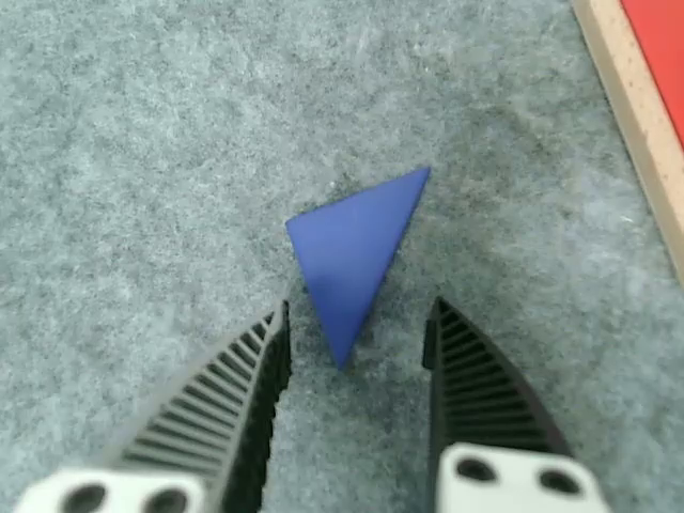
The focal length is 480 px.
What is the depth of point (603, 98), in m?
0.137
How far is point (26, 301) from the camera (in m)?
0.134
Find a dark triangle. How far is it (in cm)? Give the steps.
Location: (353, 251)
Edges: (286, 223), (388, 269)
Size in pixels = √((388 − 286)² + (269 − 223)²) = 112 px
Physical size ≈ 3.0 cm
Depth = focal length × physical size ÷ size in pixels = 480 × 3.0 ÷ 112 = 12.9 cm
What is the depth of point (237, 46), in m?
0.140
